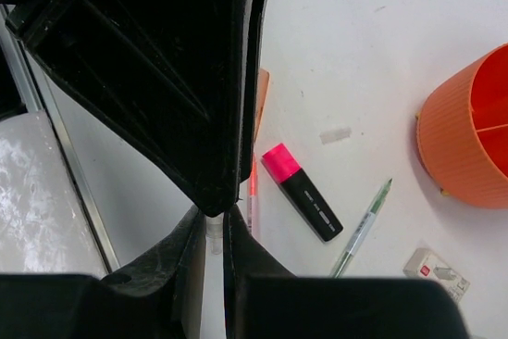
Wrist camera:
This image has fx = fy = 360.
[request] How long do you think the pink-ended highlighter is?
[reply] The object referred to as the pink-ended highlighter is roughly 103 mm long.
